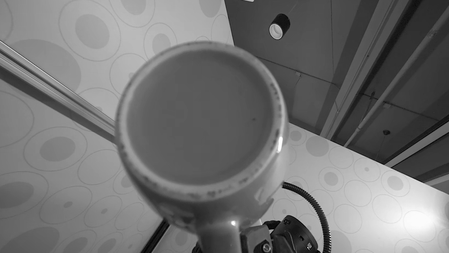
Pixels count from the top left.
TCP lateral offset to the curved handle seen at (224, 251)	Left 0.6 centimeters
